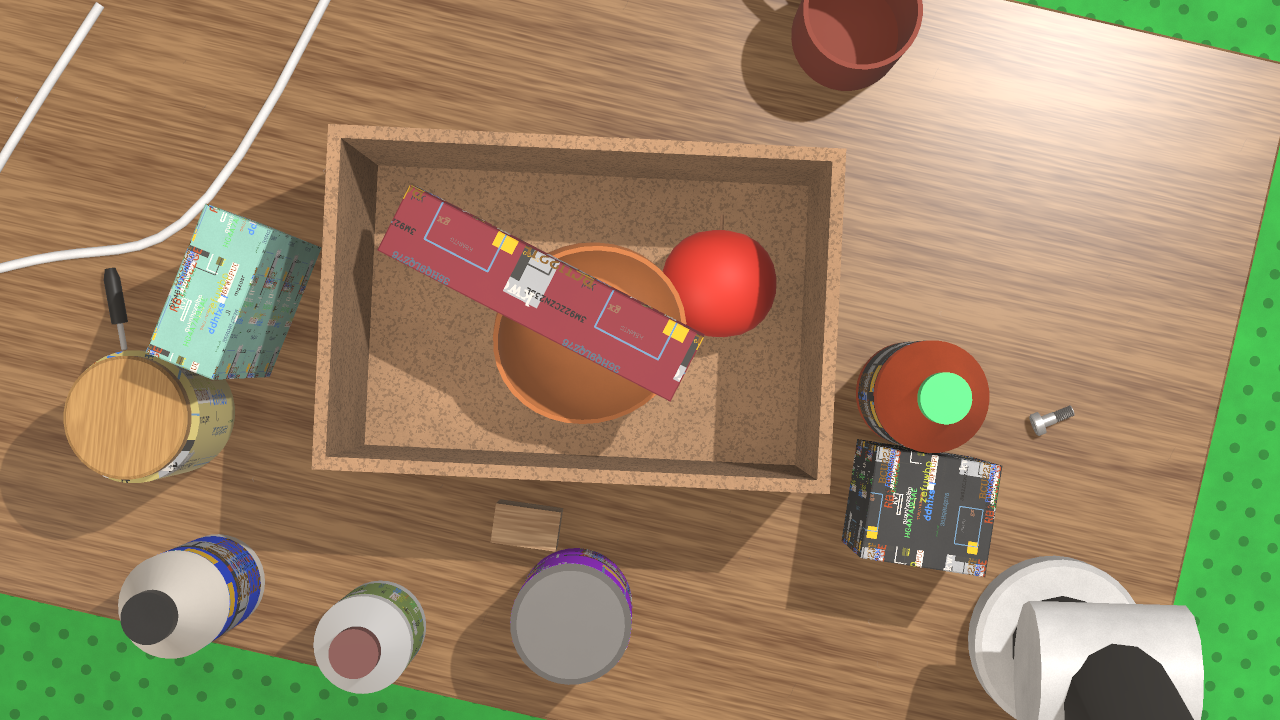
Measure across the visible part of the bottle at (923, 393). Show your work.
Actual size ≈ 6.6 cm
Endpoints: (923, 341), (923, 451)
Size in pixels = 451 - 341 = 110 px
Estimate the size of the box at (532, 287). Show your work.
Actual size ≈ 19.5 cm
Endpoints: (394, 217), (687, 367)
Size in pixels = √((687 - 394)² + (367 - 217)²) = 329 px
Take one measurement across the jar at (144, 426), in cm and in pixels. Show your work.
Actual size ≈ 7.6 cm
Endpoints: (125, 482), (167, 362)
Size in pixels = √((167 - 125)² + (482 - 362)²) = 127 px
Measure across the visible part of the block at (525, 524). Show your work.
Actual size ≈ 4.2 cm
Endpoints: (494, 520), (559, 529)
Size in pixels = √((559 - 494)² + (529 - 520)²) = 66 px
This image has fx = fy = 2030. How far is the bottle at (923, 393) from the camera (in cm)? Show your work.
Depth = focal length · actual size / size in pixels = 2030 · 6.6 / 110 = 121.8 cm
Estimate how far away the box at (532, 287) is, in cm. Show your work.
Depth = focal length · actual size / size in pixels = 2030 · 19.5 / 329 = 120.3 cm
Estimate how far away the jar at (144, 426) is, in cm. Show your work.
Depth = focal length · actual size / size in pixels = 2030 · 7.6 / 127 = 121.5 cm
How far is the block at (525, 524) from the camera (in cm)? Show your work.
Depth = focal length · actual size / size in pixels = 2030 · 4.2 / 66 = 129.2 cm
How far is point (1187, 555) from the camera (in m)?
2.166
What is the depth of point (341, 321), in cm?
121.3
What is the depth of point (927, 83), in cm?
134.6
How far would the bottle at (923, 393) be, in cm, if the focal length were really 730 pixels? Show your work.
Depth = focal length · actual size / size in pixels = 730 · 6.6 / 110 = 43.8 cm
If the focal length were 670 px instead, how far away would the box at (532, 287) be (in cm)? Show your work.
Depth = focal length · actual size / size in pixels = 670 · 19.5 / 329 = 39.7 cm
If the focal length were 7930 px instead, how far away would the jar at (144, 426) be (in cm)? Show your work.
Depth = focal length · actual size / size in pixels = 7930 · 7.6 / 127 = 474.6 cm
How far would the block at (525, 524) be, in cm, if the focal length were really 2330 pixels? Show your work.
Depth = focal length · actual size / size in pixels = 2330 · 4.2 / 66 = 148.3 cm
